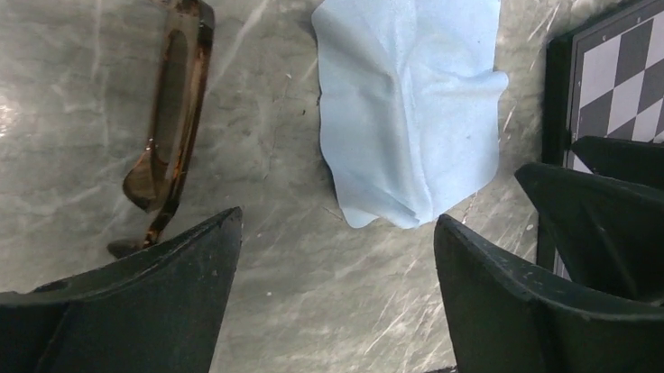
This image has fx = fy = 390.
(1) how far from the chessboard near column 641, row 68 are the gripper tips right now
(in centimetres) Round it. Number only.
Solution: 25
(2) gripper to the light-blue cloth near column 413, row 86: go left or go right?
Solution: right
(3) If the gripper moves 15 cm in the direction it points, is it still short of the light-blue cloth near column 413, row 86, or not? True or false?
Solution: false
